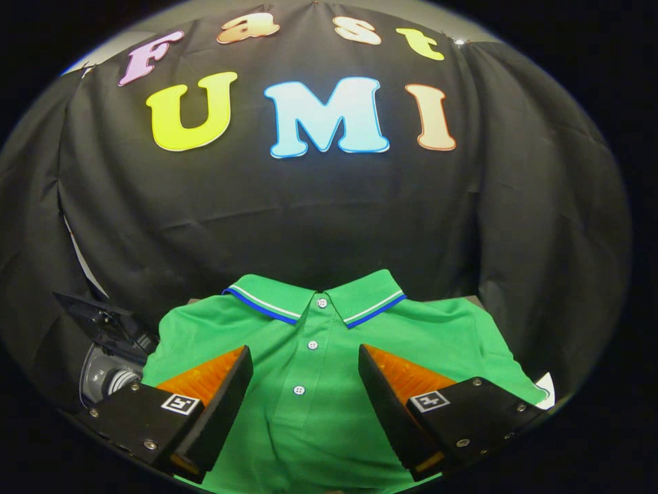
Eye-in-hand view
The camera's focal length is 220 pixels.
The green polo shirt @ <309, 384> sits 14.2 centimeters from the camera.
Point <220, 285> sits 76.3 centimeters from the camera.
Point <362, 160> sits 62.2 centimeters from the camera.
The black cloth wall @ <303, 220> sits 70.7 centimeters from the camera.
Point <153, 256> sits 63.3 centimeters from the camera.
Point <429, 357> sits 16.1 centimeters from the camera.
